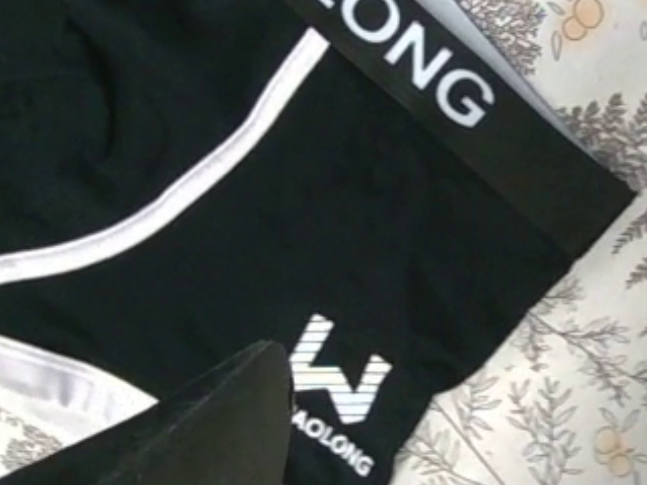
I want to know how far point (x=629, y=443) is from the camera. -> 29.6 centimetres
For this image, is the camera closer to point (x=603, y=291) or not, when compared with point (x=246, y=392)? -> no
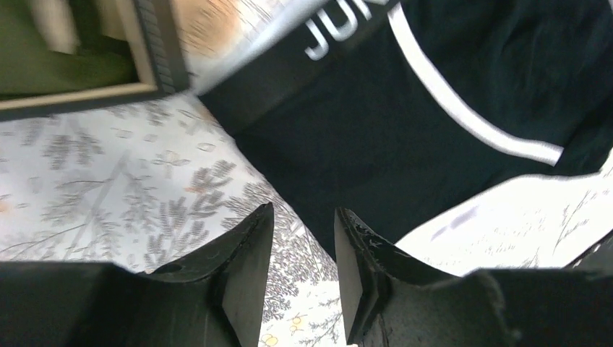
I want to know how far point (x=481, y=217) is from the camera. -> 23.8 centimetres
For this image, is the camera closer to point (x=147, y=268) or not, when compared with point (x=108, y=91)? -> no
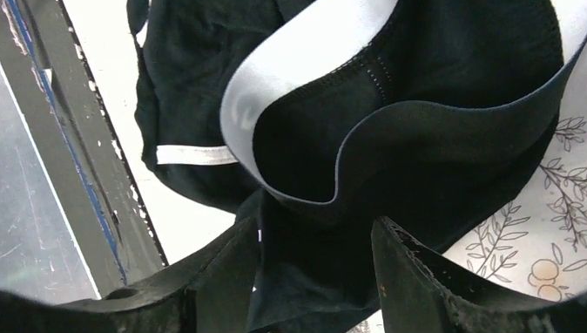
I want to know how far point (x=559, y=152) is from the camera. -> 12.7 centimetres
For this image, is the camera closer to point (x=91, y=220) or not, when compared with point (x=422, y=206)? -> no
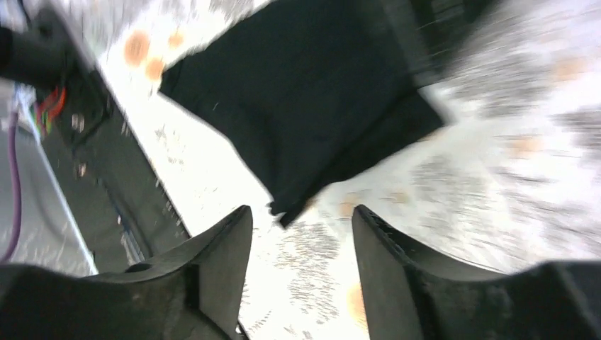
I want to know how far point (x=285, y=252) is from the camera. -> 26.7 centimetres
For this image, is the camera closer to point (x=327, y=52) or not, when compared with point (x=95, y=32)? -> yes
